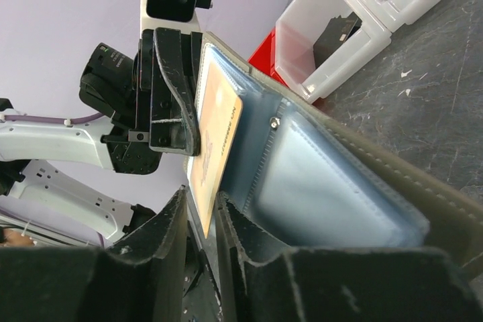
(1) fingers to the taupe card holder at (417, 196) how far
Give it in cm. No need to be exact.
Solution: Roughly 9 centimeters.
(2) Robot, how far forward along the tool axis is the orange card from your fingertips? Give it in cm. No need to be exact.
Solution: 3 centimeters in the pointing direction.
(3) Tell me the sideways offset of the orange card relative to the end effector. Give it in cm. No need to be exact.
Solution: Approximately 1 centimeter to the right.
